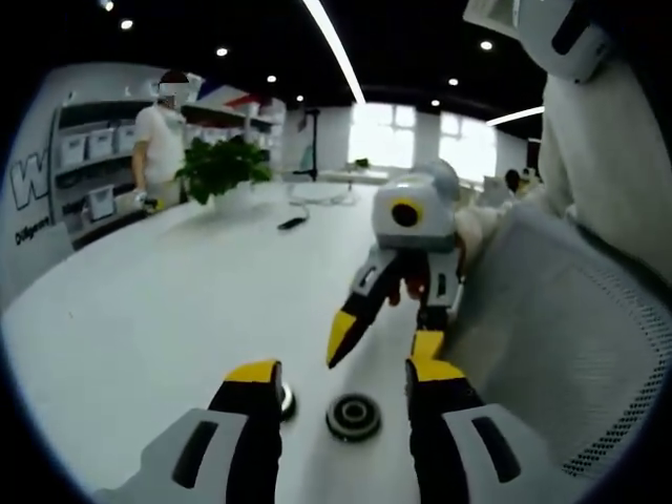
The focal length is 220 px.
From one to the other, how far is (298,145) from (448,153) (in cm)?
356.3

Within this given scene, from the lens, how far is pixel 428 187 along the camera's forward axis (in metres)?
0.171

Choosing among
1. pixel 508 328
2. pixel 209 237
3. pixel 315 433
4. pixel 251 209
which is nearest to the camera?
pixel 315 433

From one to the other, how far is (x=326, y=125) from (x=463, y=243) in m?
5.506

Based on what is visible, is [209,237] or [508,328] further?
[209,237]

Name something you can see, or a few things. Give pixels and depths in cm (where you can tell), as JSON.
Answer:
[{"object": "potted plant", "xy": [222, 169], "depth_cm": 60.4}, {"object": "person", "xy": [163, 130]}]

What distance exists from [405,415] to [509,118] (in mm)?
5663

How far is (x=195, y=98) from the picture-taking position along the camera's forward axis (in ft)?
5.547

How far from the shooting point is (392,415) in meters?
0.156

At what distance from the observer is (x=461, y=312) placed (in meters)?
0.237

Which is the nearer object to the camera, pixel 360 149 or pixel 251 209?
pixel 251 209

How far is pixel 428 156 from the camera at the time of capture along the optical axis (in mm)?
4551

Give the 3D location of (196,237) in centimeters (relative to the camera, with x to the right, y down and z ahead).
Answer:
(-40.3, -5.6, 53.0)

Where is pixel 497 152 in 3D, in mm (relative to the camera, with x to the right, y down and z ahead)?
(3842, -2591, 4071)

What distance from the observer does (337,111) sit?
4.527 metres

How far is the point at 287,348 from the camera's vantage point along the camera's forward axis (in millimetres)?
227

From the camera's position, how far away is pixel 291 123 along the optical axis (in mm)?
4619

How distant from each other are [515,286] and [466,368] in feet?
0.317
